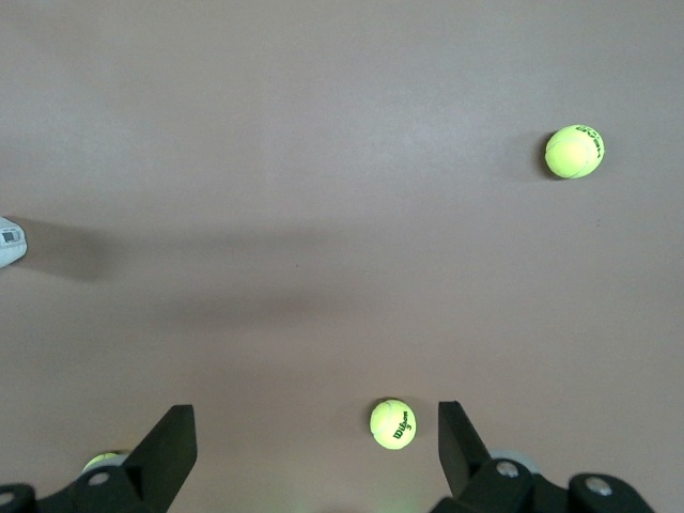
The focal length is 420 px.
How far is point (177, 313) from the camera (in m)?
0.626
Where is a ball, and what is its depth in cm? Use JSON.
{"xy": [575, 150], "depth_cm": 50.8}
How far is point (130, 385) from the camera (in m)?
0.652
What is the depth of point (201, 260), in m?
0.608
